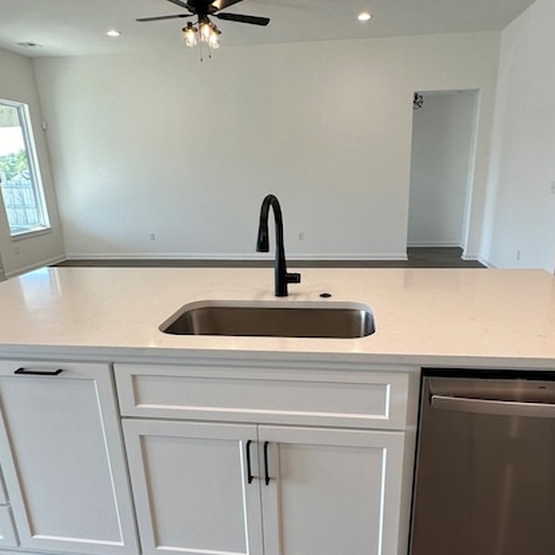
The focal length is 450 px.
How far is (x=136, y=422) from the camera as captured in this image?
1.33m

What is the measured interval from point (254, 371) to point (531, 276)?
4.22 ft

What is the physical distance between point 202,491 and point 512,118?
5458 mm

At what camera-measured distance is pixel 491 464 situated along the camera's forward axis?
3.80 feet

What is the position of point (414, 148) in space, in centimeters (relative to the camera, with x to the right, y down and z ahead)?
(222, -205, 745)

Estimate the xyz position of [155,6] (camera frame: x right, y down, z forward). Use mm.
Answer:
(-1171, -2600, 4642)

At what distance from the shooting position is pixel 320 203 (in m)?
6.46

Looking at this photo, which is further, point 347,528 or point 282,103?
point 282,103

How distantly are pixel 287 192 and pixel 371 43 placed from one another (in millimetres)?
2118

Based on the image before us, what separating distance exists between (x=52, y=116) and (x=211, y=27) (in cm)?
376

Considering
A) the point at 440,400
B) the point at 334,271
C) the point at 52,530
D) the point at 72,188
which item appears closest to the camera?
the point at 440,400

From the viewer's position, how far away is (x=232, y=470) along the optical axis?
133cm

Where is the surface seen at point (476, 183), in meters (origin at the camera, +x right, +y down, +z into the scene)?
(2.70, -1.25, 6.17)

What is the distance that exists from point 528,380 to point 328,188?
18.0 feet

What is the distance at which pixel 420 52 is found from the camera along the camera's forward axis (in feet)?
19.3

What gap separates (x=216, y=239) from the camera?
6.85 m

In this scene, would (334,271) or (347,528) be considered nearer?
(347,528)

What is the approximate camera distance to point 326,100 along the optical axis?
6.19 metres

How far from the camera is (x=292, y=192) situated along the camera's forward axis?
21.3ft

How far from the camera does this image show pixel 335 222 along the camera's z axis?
6.48 m

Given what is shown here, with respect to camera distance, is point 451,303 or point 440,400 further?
point 451,303

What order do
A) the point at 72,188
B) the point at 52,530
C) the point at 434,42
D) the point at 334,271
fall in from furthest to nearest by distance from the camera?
the point at 72,188 → the point at 434,42 → the point at 334,271 → the point at 52,530

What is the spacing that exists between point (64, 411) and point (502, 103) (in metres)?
6.01
